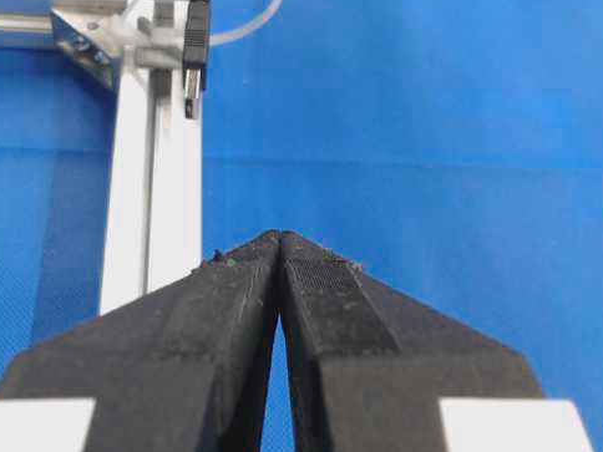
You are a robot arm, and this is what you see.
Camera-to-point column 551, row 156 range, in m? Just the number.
0.335
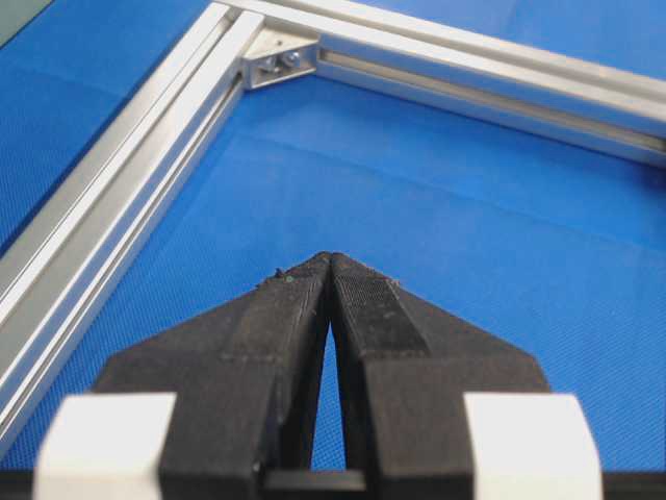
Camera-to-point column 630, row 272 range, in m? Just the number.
0.282
